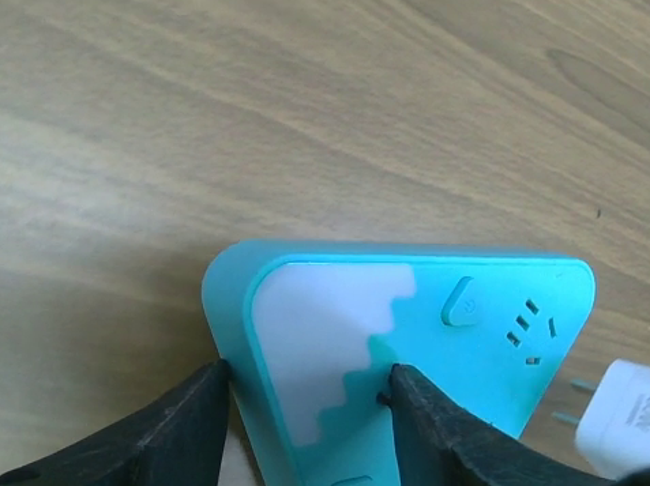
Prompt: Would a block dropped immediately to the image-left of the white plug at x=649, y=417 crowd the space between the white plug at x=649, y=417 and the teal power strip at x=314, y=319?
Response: yes

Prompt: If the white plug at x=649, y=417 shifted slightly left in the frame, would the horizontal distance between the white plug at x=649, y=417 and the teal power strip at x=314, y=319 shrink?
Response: yes

